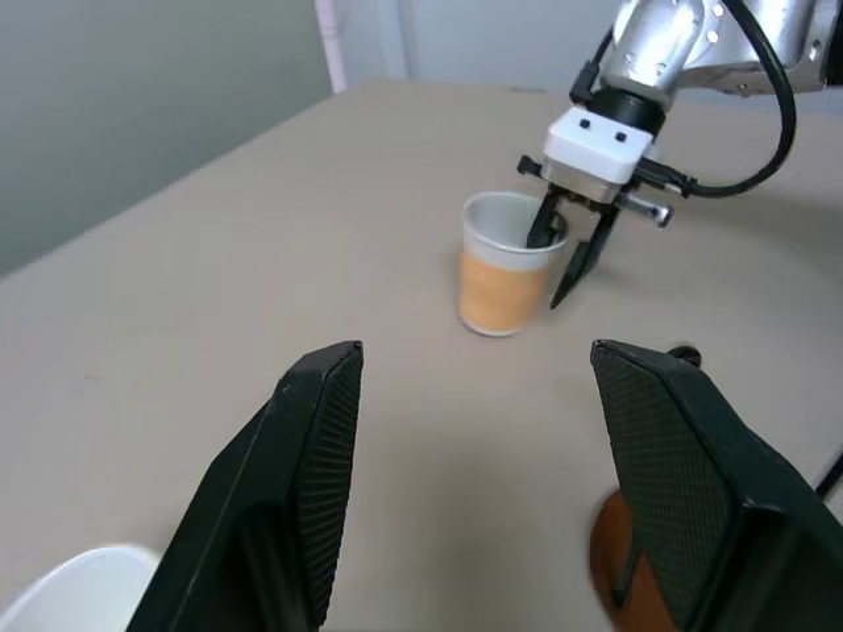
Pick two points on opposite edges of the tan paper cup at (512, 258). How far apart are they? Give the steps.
True size ≈ 10.0 cm
Edges: (508, 334), (516, 193)
Apparent size = √((516 - 508)² + (334 - 193)²) = 141 px
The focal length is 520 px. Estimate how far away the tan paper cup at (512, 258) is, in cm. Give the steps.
Depth = focal length × true size / apparent size = 520 × 10.0 / 141 = 36.9 cm
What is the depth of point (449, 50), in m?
0.919
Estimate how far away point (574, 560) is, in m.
0.264
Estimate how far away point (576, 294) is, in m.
0.402
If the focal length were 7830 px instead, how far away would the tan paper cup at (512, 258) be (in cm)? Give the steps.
Depth = focal length × true size / apparent size = 7830 × 10.0 / 141 = 555.3 cm
